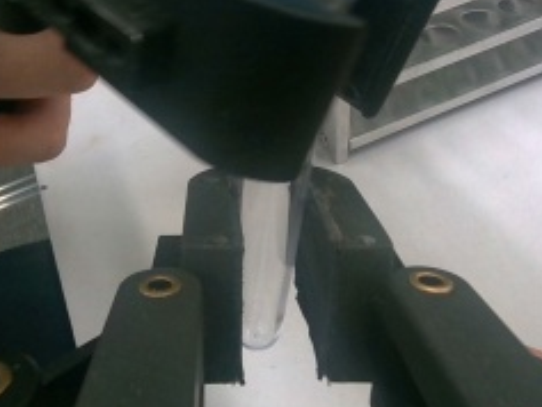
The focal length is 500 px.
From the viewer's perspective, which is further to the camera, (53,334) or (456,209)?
(53,334)

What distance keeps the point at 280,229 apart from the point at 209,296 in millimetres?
19

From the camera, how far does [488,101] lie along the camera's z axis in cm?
27.8

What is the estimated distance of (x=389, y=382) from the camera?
3.08 inches

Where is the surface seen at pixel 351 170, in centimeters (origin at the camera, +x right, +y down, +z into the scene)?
(3.9, -1.6, 25.3)

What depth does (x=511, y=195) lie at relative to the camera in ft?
0.768

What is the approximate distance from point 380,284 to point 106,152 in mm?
234

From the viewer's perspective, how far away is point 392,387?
0.078m

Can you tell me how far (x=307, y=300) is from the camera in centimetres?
9.4

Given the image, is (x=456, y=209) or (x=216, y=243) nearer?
(x=216, y=243)

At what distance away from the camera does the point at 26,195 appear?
1.208 m

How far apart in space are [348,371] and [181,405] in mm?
42

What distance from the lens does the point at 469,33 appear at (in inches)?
9.59

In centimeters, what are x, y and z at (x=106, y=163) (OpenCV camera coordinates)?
(-9.3, -2.3, 27.4)

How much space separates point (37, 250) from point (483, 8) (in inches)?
11.22

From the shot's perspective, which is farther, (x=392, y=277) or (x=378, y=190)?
(x=378, y=190)

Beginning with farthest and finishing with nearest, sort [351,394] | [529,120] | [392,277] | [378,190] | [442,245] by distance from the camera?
[529,120], [378,190], [442,245], [351,394], [392,277]

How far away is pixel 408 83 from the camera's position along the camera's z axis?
252 mm

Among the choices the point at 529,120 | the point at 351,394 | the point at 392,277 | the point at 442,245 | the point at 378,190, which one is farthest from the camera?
the point at 529,120

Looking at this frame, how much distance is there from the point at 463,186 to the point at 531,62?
8.7cm

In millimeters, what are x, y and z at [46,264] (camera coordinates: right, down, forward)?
(-137, 37, 292)

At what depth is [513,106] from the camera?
27.4 centimetres

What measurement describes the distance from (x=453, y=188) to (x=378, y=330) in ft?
0.572
